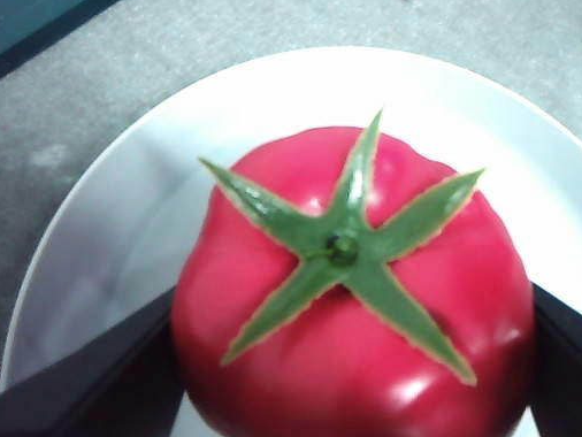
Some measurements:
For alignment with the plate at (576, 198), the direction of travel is right.
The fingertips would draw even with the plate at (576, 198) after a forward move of 2.3 inches.
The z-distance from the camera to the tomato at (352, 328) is 3.7 inches.
